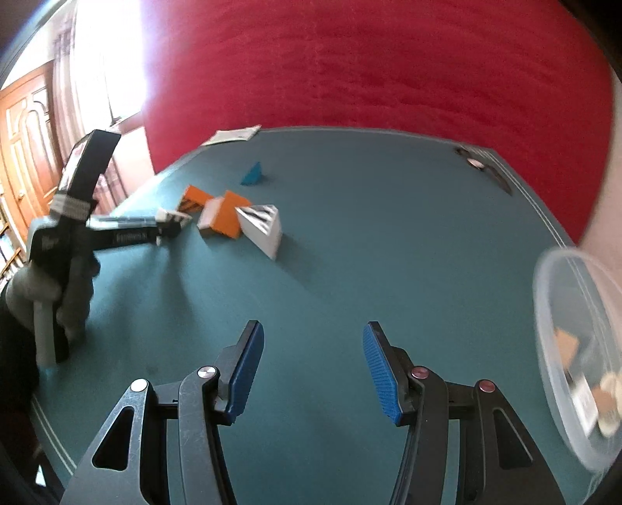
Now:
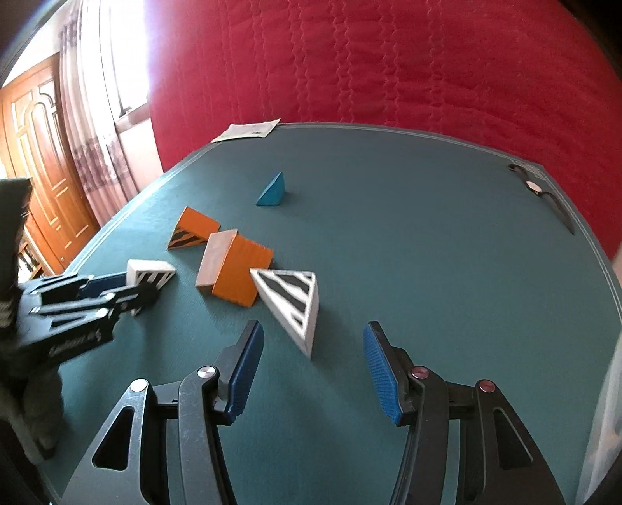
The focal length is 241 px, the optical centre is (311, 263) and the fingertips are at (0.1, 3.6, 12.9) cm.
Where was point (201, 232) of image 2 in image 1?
[200, 200]
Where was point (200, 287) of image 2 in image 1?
[203, 230]
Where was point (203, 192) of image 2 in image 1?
[198, 179]
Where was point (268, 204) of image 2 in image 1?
[249, 183]
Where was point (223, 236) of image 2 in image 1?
[217, 200]
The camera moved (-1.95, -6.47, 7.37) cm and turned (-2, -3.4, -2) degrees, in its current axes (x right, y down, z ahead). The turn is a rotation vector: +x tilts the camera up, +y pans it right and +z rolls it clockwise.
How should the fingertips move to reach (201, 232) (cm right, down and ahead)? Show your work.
In image 1: (200, 200)
Lens distortion: too large to triangulate
Estimated depth ≈ 20.7 cm
Right of the camera ≈ -10.3 cm
Down from the camera ≈ -2.9 cm
From the fingertips = (right, down, depth) − fingertips = (-10.3, -2.9, 20.7) − (0.1, 3.6, 12.9) = (-10.4, -6.5, 7.8) cm
If I closed now, would that point be between the fingertips? no
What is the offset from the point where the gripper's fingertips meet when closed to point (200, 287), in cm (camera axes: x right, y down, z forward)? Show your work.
In image 1: (203, 230)
Lens distortion: too large to triangulate
Estimated depth ≈ 16.1 cm
Right of the camera ≈ -8.0 cm
Down from the camera ≈ 1.7 cm
From the fingertips = (right, down, depth) − fingertips = (-8.0, 1.7, 16.1) − (0.1, 3.6, 12.9) = (-8.1, -1.9, 3.2) cm
If I closed now, would that point be between the fingertips? no
